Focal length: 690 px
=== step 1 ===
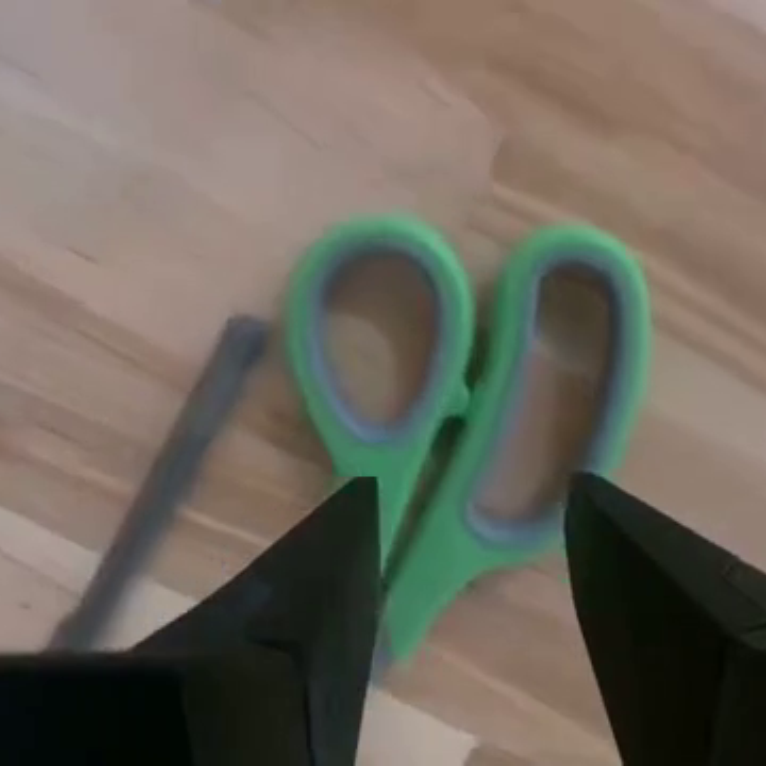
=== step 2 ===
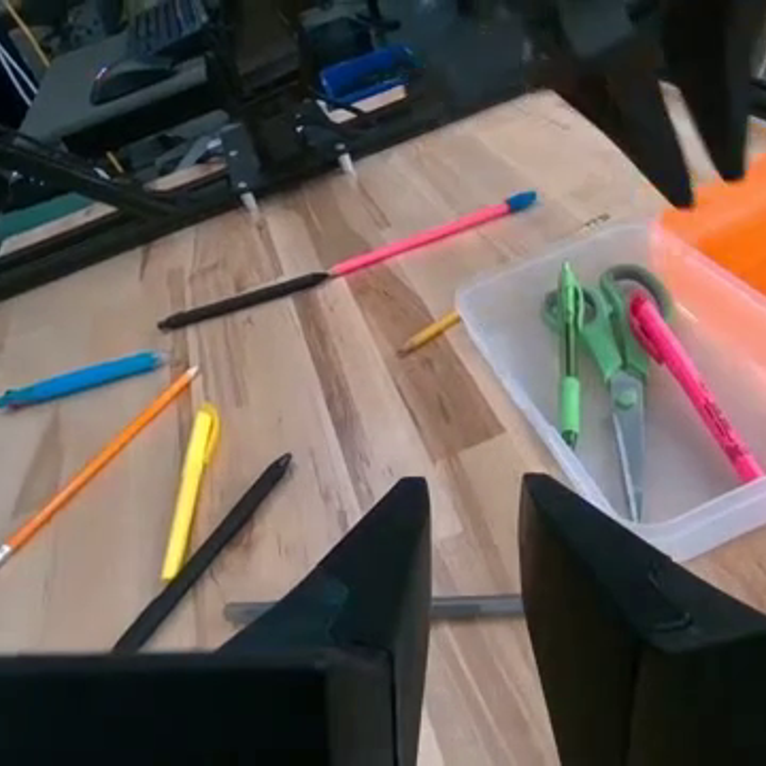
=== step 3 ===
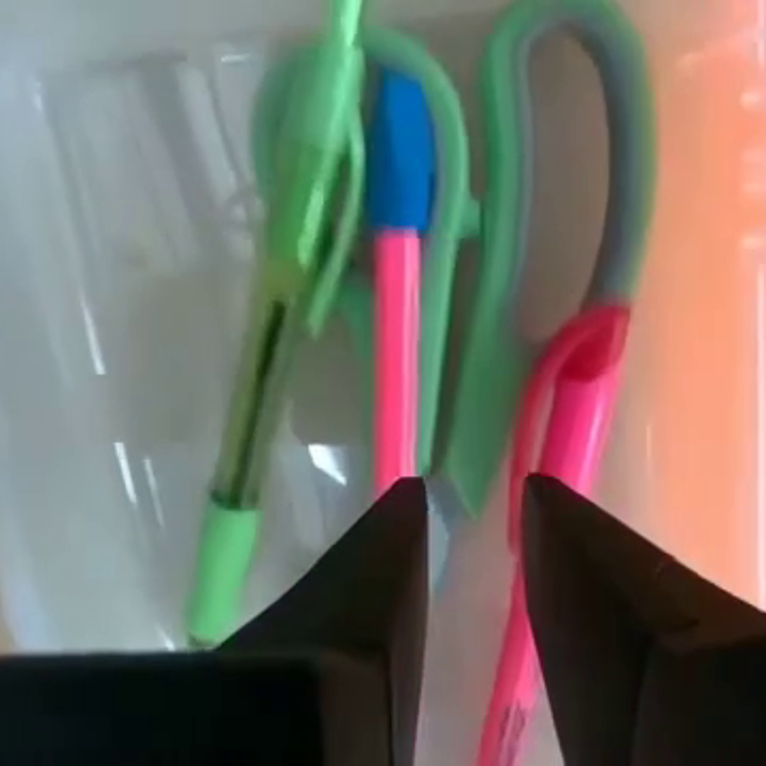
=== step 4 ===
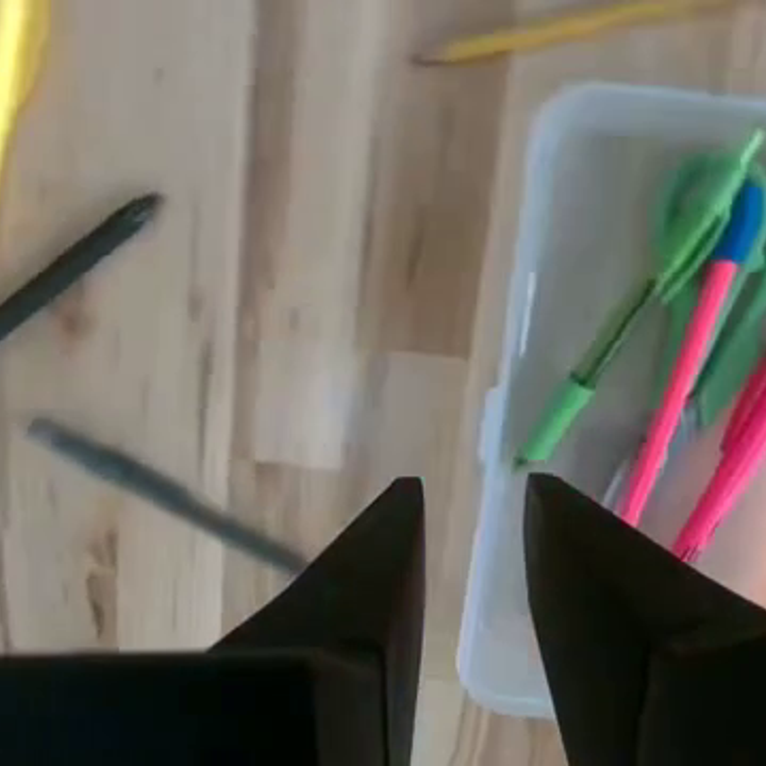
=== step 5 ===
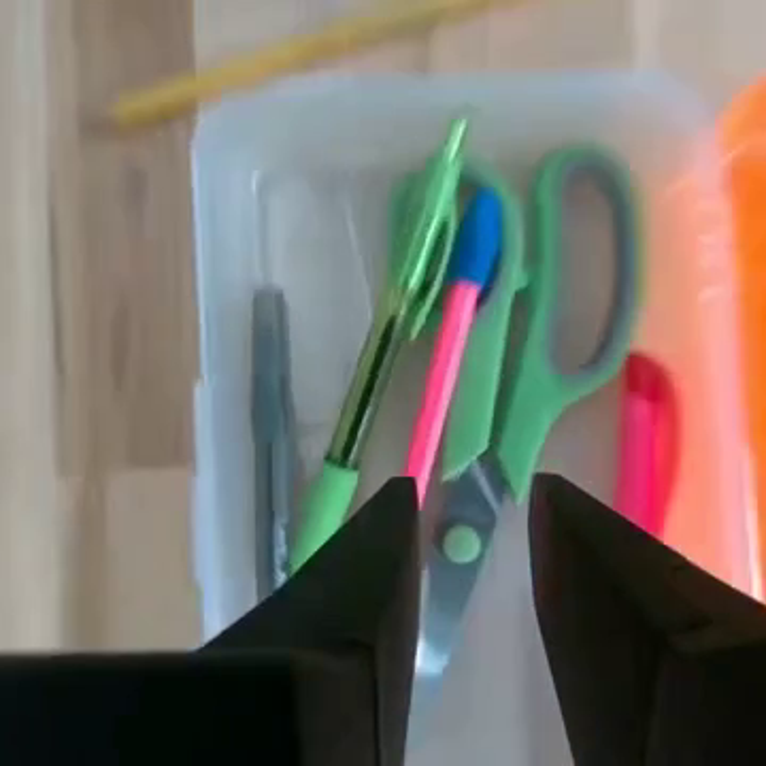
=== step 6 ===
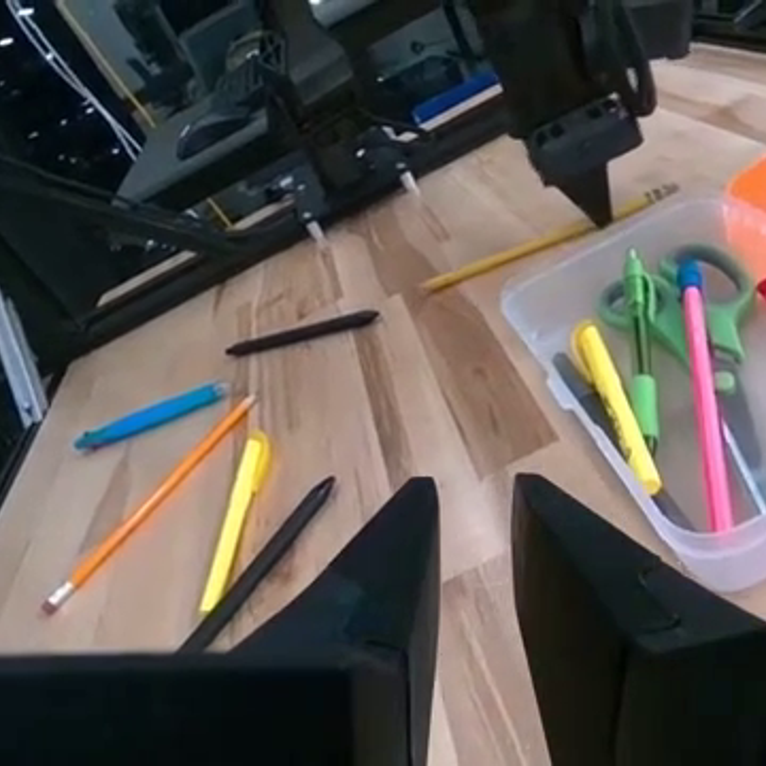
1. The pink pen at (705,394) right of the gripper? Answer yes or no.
yes
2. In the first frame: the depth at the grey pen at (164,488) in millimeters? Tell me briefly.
Around 159 mm.
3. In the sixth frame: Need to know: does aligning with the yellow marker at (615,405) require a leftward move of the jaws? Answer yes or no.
no
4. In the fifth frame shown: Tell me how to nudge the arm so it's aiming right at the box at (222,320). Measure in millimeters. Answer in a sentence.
Correction is 63 mm left and 3 mm up.
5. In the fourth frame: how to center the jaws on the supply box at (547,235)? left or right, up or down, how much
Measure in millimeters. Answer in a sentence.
40 mm right and 20 mm up should do it.
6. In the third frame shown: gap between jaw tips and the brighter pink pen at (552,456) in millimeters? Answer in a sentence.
It's 28 mm.
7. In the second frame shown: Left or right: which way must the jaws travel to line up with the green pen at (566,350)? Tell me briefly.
Right, as far as I can tell.
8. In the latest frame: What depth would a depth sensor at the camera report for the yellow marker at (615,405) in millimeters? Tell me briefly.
Around 308 mm.
